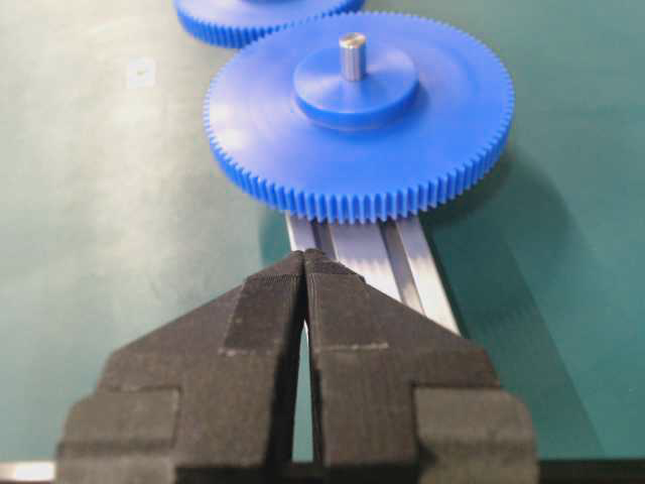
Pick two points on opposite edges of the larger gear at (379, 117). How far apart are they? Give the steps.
Real span ≈ 14.5 cm
Endpoints: (205, 117), (511, 117)
Span in pixels = 511 − 205 = 306 px
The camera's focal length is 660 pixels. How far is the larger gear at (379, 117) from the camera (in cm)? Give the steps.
Depth = focal length × real span / span in pixels = 660 × 14.5 / 306 = 31.3 cm
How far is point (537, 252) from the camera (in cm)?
31.3
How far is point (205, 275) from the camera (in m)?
0.324
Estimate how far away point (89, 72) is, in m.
0.456
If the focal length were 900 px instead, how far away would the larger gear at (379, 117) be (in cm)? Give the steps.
Depth = focal length × real span / span in pixels = 900 × 14.5 / 306 = 42.6 cm
